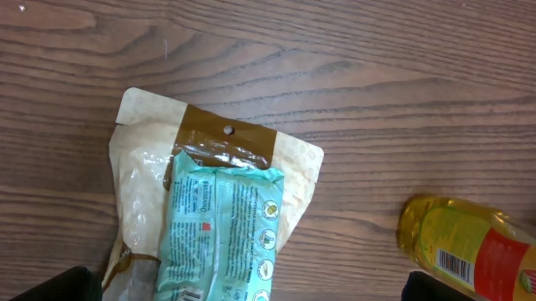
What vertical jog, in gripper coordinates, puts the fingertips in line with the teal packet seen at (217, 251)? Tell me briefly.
It's 6 centimeters down in the gripper's frame.

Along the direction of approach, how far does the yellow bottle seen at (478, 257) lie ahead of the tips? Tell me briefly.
The yellow bottle seen at (478, 257): 9 centimeters.

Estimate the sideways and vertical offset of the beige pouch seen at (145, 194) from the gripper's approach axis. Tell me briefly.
Go 7 centimeters to the left and 3 centimeters down.

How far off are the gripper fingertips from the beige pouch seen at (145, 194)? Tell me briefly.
My estimate: 13 centimeters.

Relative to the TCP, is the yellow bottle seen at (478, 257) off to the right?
Yes.

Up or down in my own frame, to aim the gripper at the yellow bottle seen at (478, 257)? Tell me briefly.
Move the gripper down.

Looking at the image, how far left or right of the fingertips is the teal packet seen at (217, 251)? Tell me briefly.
I'd say 2 centimeters to the left.

